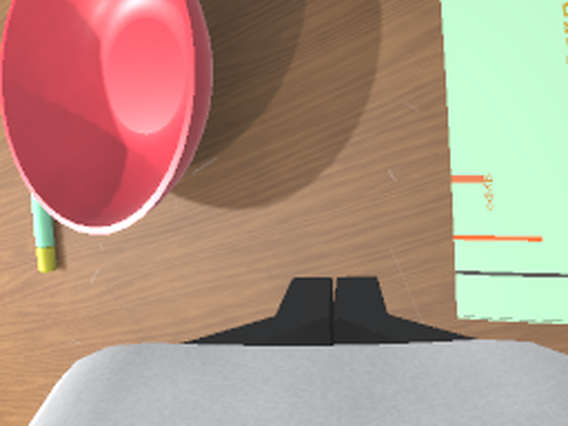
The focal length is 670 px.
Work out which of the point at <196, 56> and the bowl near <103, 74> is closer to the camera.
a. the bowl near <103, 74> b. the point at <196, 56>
b
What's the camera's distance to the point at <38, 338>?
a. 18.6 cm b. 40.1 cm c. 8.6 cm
b
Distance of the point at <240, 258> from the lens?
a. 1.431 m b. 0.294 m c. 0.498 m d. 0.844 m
b
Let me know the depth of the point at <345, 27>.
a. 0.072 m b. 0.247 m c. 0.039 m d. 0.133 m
b
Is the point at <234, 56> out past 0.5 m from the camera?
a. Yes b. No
b
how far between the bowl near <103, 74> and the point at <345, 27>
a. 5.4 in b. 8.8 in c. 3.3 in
a
